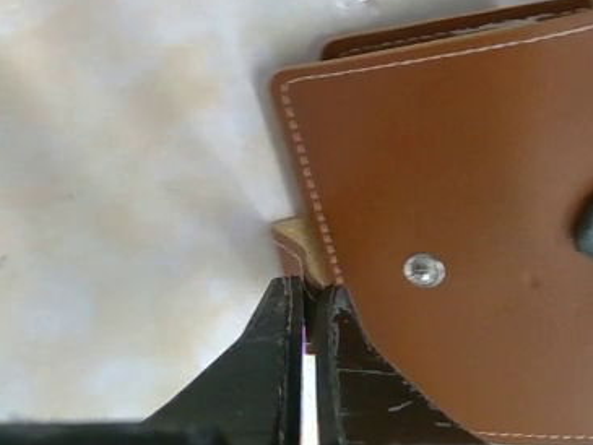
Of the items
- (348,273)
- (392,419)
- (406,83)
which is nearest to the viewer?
(392,419)

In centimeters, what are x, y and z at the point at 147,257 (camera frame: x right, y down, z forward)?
(-3.5, 0.8, 16.7)

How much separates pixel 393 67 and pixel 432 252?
0.139 ft

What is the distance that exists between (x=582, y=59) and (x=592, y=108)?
1.0 cm

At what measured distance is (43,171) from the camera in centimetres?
15.5

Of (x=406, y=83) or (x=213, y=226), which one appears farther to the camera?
(x=213, y=226)

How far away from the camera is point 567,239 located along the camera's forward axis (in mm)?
148

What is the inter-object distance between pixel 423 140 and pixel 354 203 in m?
0.022

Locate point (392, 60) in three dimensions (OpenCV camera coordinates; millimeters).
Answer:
(20, -33, 143)

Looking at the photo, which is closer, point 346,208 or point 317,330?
point 317,330

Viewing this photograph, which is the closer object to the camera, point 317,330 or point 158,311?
point 317,330

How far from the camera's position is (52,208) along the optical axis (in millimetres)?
158

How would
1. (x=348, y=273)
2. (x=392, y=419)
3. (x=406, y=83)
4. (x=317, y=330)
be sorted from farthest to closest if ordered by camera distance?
(x=348, y=273)
(x=406, y=83)
(x=317, y=330)
(x=392, y=419)

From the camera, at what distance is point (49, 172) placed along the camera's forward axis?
0.155 metres

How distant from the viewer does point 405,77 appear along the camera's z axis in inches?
5.65

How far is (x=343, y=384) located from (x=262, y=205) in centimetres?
8.5

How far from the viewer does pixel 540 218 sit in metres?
0.148

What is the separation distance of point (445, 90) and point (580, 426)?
86 millimetres

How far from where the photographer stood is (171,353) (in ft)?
0.584

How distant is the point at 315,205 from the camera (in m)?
0.165

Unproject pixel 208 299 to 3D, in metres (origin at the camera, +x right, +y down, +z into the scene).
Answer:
(-0.022, 0.019, 0.176)

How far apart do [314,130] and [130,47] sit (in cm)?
4.3

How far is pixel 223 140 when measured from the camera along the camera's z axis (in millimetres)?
162
